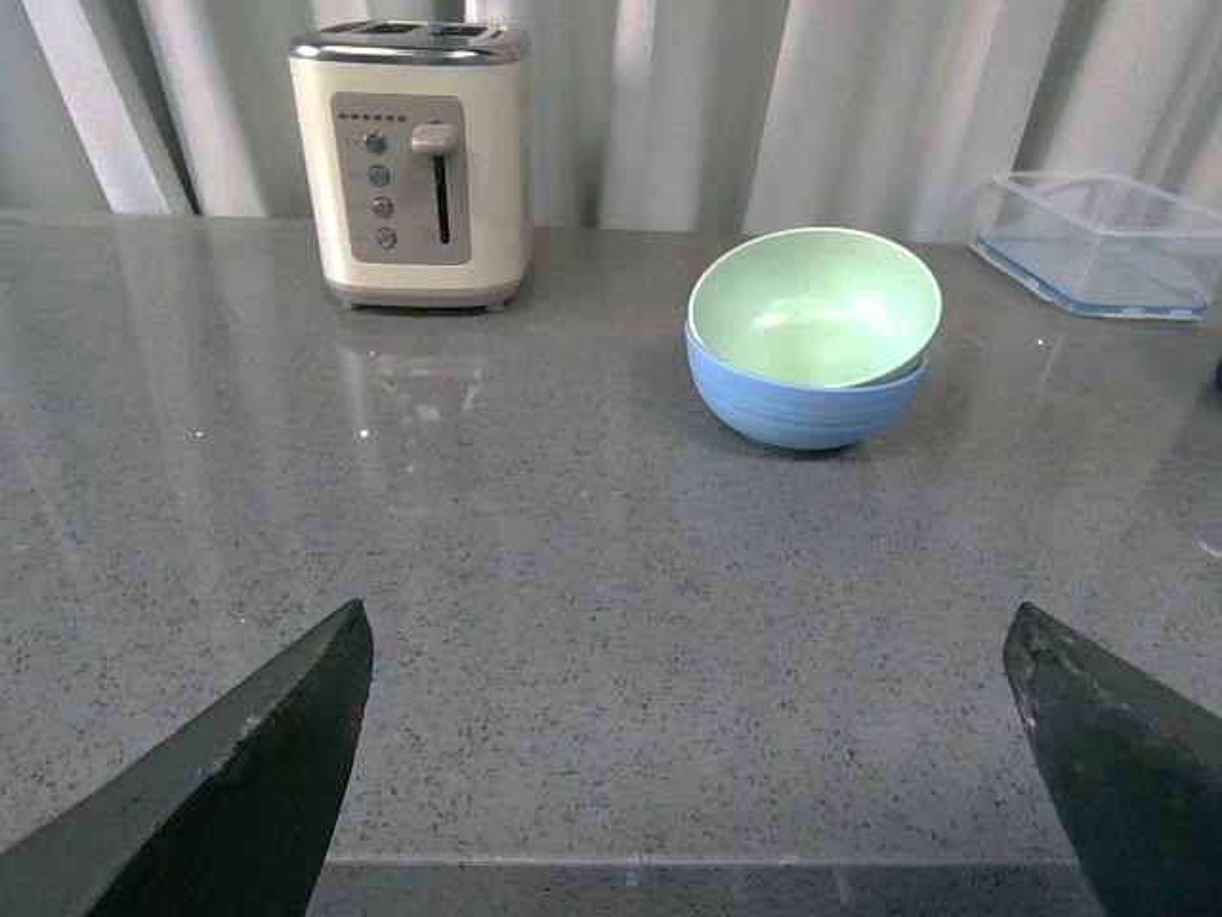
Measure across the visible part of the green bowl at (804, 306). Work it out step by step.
Physical size ~ 13.0 cm
Edges: (692, 292), (937, 319)
Size in the image = sqrt((937 - 692)**2 + (319 - 292)**2) = 246 px
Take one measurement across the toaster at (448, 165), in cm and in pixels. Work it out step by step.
Physical size ~ 14.6 cm
Edges: (308, 168), (528, 164)
Size in the image = sqrt((528 - 308)**2 + (168 - 164)**2) = 220 px
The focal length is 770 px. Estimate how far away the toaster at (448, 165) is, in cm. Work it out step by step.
Depth = focal length * physical size / size in the image = 770 * 14.6 / 220 = 51.1 cm
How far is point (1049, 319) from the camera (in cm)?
63.2
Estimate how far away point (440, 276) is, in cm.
53.9
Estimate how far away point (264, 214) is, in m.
0.776
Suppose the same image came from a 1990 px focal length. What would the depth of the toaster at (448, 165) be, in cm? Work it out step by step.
Depth = focal length * physical size / size in the image = 1990 * 14.6 / 220 = 132.1 cm
